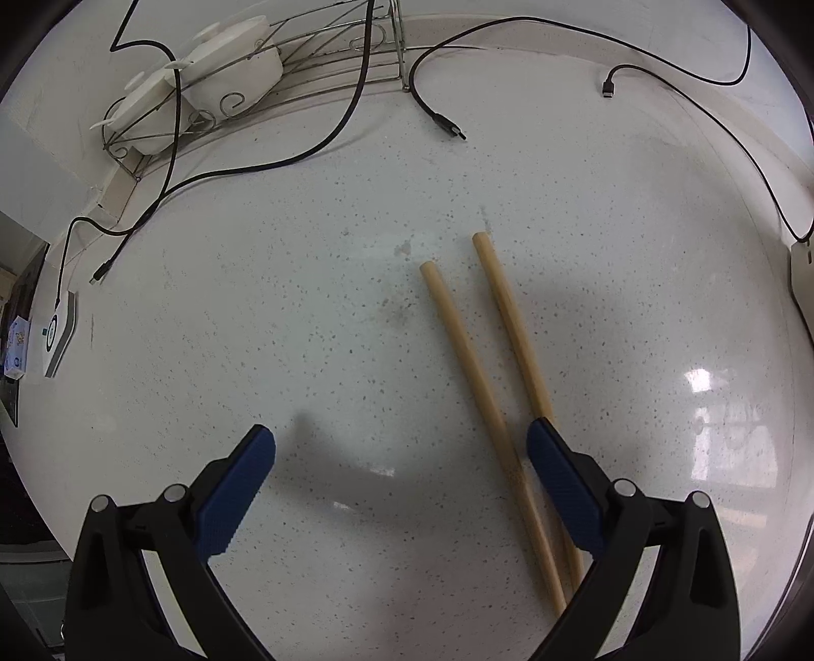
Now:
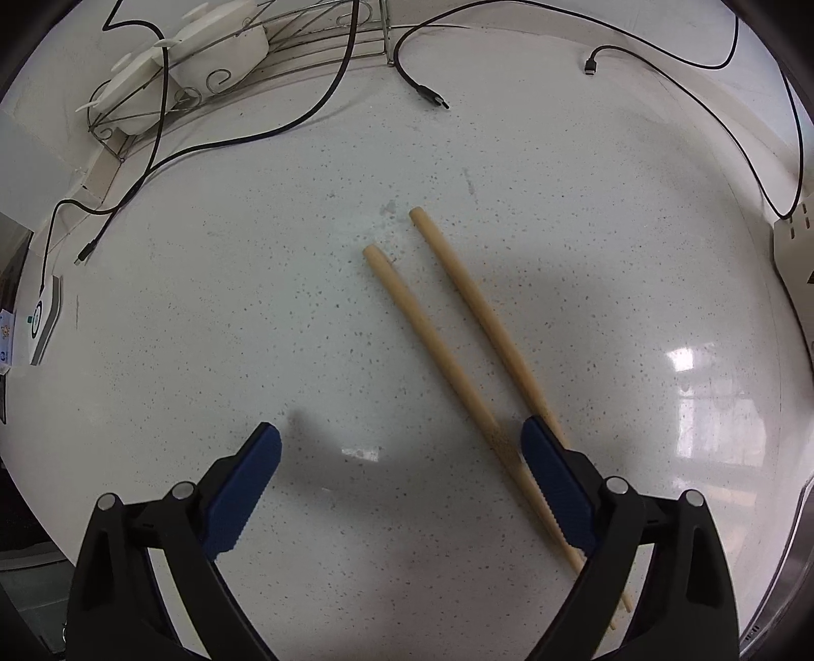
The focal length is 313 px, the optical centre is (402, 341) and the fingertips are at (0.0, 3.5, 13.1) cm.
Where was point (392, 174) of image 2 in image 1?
[407, 211]
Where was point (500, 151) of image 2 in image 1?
[518, 186]
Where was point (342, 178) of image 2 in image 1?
[356, 215]
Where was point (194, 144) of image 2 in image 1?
[209, 169]
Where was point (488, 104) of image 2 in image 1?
[505, 133]
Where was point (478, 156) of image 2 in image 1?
[496, 193]
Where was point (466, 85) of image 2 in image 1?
[482, 111]
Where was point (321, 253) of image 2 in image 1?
[335, 296]
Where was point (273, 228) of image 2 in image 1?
[286, 265]
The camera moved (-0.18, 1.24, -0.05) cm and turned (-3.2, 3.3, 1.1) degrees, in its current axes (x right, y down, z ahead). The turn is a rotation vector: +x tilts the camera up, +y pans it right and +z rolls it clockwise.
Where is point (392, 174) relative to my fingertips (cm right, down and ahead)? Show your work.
In image 1: (407, 211)
Lens distortion: too large to triangulate
Estimated depth ≈ 14.5 cm
Right of the camera ≈ -0.5 cm
Down from the camera ≈ -8.6 cm
Offset = (right, down, depth) − fingertips = (-0.5, -8.6, 14.5) − (0.0, 3.5, 13.1) = (-0.5, -12.1, 1.4) cm
Between the fingers? no
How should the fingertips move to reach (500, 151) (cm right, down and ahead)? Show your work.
In image 1: (518, 186)
Lens distortion: too large to triangulate
Estimated depth ≈ 14.3 cm
Right of the camera ≈ 5.4 cm
Down from the camera ≈ -10.4 cm
Offset = (right, down, depth) − fingertips = (5.4, -10.4, 14.3) − (0.0, 3.5, 13.1) = (5.4, -13.9, 1.2) cm
Between the fingers? no
